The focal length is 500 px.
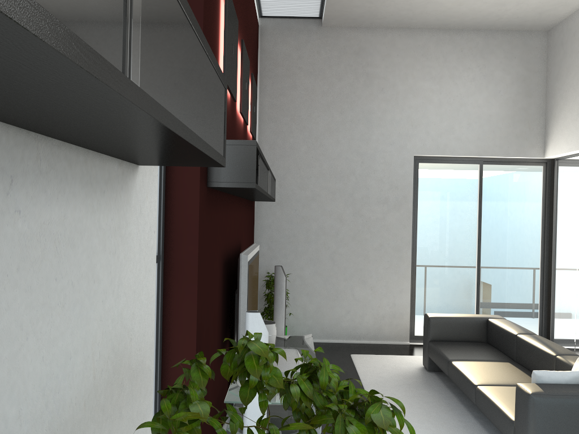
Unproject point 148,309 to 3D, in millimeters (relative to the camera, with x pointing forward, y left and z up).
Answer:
(1923, 541, -357)

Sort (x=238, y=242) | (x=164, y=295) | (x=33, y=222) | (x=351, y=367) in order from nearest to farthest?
1. (x=33, y=222)
2. (x=164, y=295)
3. (x=238, y=242)
4. (x=351, y=367)

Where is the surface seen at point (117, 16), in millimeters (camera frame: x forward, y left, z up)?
(698, 239, 280)

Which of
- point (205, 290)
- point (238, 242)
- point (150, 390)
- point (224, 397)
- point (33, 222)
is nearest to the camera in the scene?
point (33, 222)

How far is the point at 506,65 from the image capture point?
713 centimetres

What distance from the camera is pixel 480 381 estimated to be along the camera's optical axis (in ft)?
14.5

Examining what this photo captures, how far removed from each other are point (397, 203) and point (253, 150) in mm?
4368

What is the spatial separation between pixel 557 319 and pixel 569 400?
13.5 feet

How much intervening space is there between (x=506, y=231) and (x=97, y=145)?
7.04m

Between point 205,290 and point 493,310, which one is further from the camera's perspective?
point 493,310

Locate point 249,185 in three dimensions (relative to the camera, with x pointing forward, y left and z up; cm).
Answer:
(316, 25, 20)

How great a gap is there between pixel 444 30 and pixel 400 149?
1805 mm

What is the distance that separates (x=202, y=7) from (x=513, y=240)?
19.6ft

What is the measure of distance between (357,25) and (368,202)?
250 cm

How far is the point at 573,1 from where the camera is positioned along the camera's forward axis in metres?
6.13

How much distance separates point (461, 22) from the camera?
689 cm

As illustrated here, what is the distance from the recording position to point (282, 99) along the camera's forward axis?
715 centimetres

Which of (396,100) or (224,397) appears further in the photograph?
(396,100)

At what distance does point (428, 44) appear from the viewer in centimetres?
713

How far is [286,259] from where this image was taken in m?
7.16

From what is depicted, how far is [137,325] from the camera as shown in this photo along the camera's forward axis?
179cm

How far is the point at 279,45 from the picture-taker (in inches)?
281
